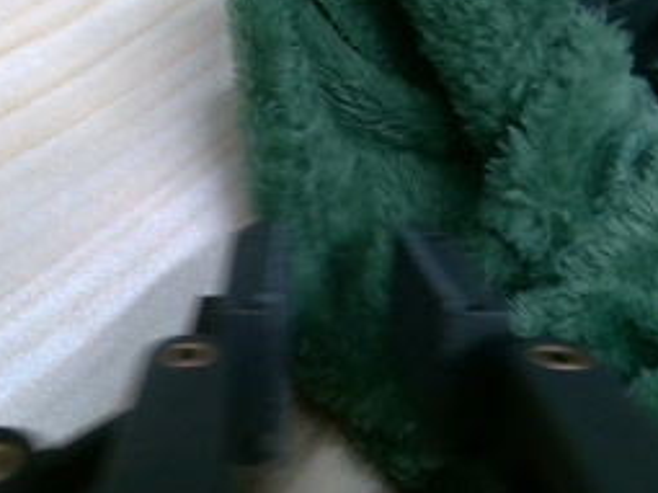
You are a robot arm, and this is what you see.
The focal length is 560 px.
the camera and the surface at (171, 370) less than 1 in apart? no
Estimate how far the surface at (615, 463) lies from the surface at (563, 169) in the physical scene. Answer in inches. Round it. 2 in
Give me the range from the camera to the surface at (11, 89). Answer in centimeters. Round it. 12 cm
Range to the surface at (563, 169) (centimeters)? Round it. 9 cm
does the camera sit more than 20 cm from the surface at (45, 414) no
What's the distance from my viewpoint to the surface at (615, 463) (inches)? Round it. 2 in
